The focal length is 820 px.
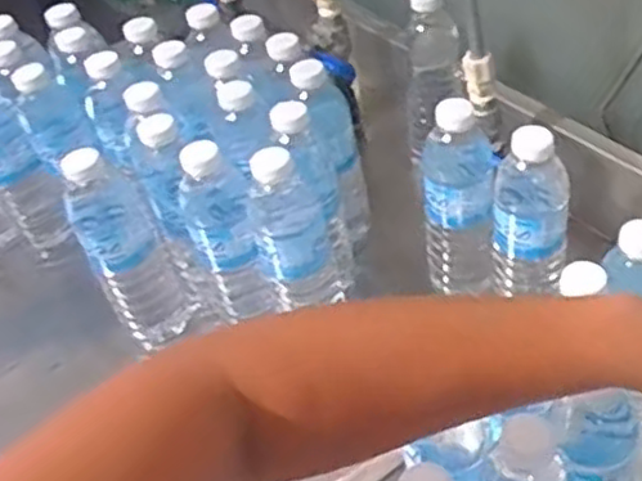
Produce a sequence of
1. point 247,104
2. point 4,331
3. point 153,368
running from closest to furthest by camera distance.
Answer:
point 153,368 < point 247,104 < point 4,331

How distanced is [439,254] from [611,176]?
0.598 feet

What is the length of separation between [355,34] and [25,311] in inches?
19.85

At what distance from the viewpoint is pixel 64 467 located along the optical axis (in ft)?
0.997

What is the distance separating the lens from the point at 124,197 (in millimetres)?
778

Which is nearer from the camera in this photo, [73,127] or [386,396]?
[386,396]

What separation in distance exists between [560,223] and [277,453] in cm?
37.6

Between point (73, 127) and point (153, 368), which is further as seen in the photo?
point (73, 127)

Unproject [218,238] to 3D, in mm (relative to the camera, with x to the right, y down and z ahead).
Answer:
(-83, -2, 698)

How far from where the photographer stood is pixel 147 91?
76.6cm

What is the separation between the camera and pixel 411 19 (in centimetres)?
83.5

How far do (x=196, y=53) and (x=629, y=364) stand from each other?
600 mm

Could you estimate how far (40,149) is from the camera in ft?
2.873

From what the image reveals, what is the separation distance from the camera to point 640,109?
82.3 centimetres

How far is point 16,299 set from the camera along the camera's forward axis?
3.201 ft

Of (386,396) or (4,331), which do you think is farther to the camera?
(4,331)

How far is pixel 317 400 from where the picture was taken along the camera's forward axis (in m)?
0.357

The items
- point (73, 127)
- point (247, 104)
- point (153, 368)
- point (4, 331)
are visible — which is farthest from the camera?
point (4, 331)

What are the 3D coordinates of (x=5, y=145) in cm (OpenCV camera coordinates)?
(-31.4, -9.6, 87.0)

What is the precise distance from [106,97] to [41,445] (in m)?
0.611

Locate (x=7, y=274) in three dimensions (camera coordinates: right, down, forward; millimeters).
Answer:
(-352, 37, 986)

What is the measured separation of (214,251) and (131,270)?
0.323ft

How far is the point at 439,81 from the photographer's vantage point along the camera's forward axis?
88.1 centimetres
